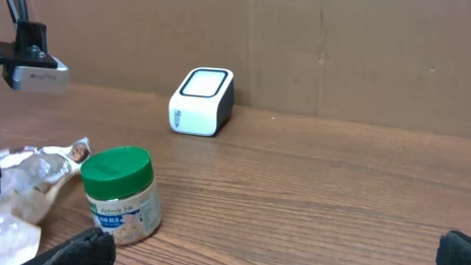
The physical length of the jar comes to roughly 10 cm.
